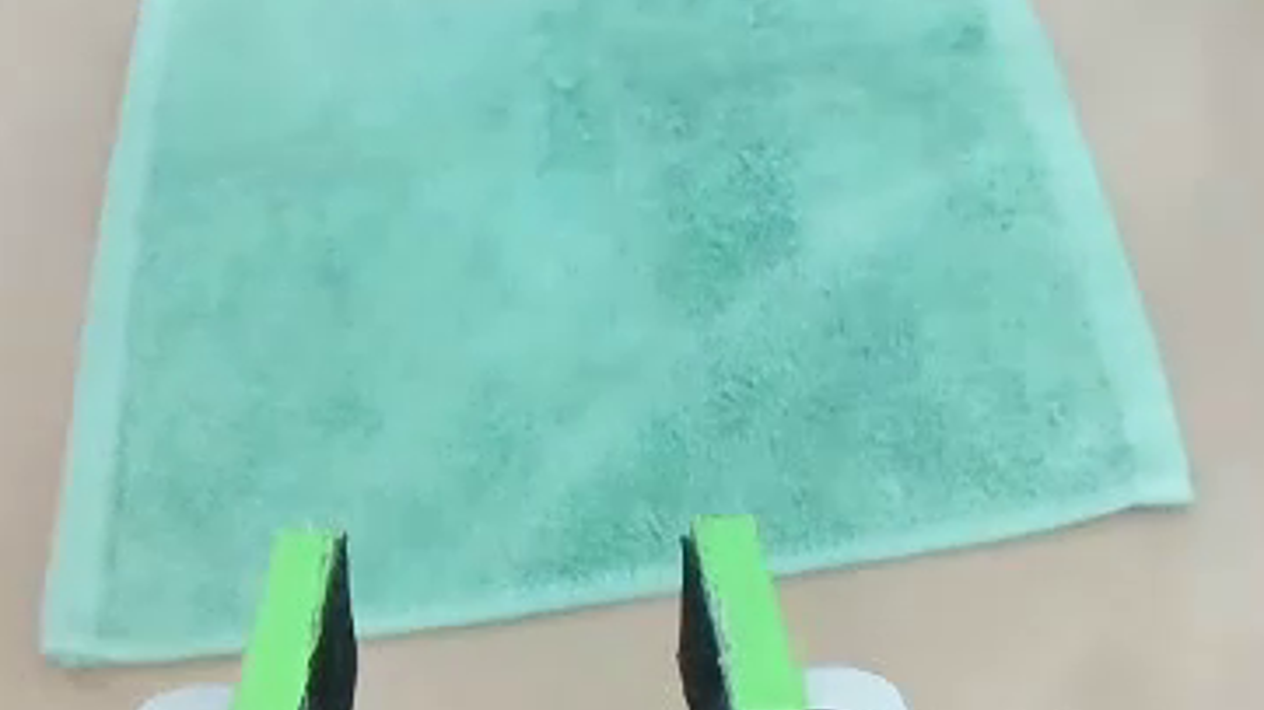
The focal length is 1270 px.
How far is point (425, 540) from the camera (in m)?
0.355
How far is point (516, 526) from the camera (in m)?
0.353
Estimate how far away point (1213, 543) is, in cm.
31.1
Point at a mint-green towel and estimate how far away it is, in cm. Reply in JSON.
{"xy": [603, 180], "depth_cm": 41.3}
